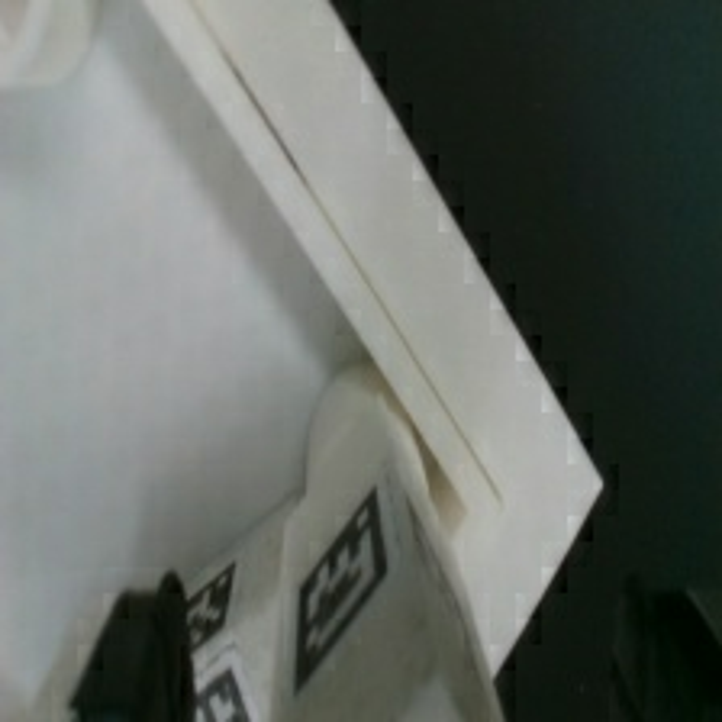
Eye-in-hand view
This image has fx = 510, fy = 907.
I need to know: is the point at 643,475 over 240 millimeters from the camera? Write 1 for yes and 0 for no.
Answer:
0
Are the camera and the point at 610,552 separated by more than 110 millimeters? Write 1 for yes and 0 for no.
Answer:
1
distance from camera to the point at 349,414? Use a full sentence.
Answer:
The distance between the camera and the point at 349,414 comes out to 136 millimeters.
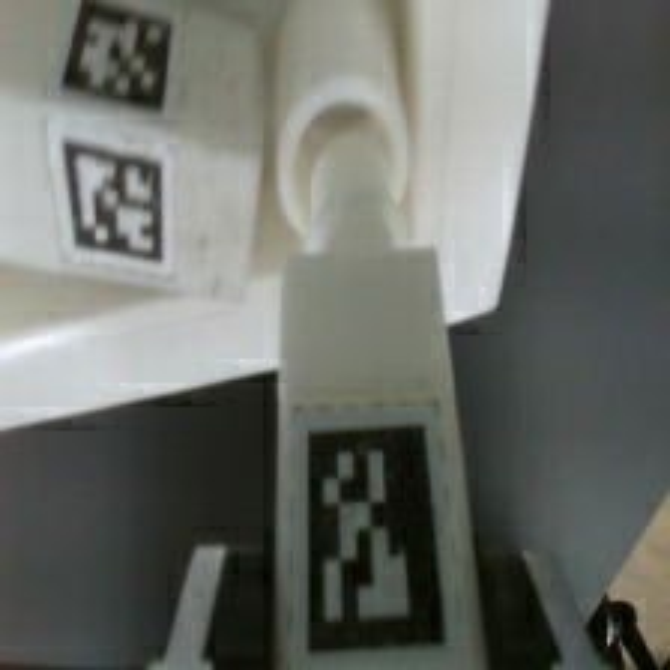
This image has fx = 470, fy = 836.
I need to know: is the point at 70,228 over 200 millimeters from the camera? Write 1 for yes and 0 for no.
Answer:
0
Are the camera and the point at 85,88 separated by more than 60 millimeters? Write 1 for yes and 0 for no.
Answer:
1
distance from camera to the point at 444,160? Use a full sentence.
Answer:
The distance between the camera and the point at 444,160 comes out to 120 millimeters.
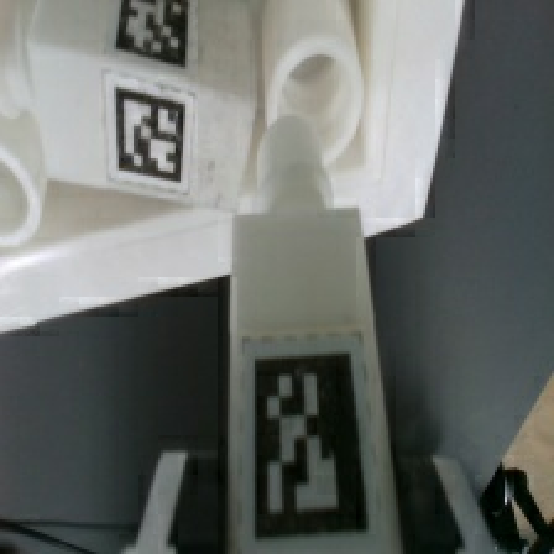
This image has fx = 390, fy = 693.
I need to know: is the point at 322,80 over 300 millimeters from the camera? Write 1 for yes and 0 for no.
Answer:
0
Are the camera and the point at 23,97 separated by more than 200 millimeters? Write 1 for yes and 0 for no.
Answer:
0
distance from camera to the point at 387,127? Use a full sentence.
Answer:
The distance between the camera and the point at 387,127 comes out to 139 millimeters.
